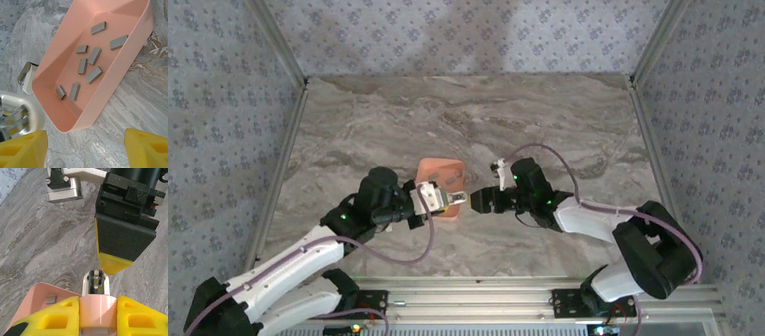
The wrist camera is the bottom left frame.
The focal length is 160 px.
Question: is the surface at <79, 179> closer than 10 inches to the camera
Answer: Yep

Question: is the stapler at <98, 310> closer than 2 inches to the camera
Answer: Nope

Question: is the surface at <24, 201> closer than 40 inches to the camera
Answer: Yep

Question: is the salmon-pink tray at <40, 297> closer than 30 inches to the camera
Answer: Yep

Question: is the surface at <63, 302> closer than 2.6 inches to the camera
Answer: Nope

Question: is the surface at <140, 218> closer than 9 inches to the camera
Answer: Yep

